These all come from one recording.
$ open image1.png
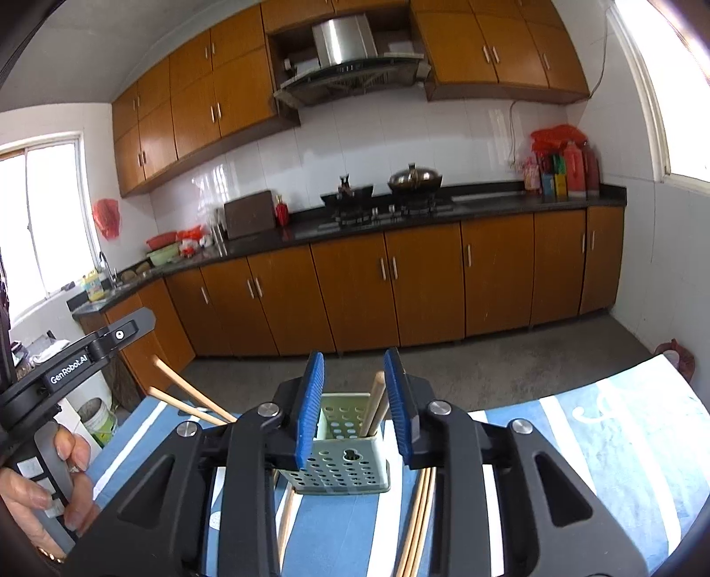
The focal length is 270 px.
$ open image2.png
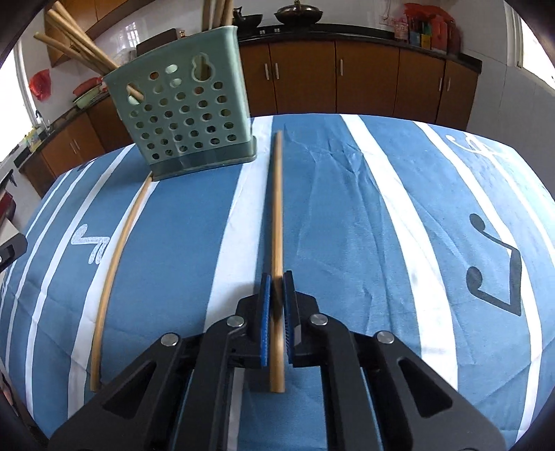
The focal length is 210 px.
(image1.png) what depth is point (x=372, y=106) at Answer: 5.0 ft.
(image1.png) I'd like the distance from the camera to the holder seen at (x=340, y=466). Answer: 0.8 ft.
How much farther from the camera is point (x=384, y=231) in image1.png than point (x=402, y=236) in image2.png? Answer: 3.8 ft.
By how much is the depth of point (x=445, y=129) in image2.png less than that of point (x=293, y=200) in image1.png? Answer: 5.2 ft.
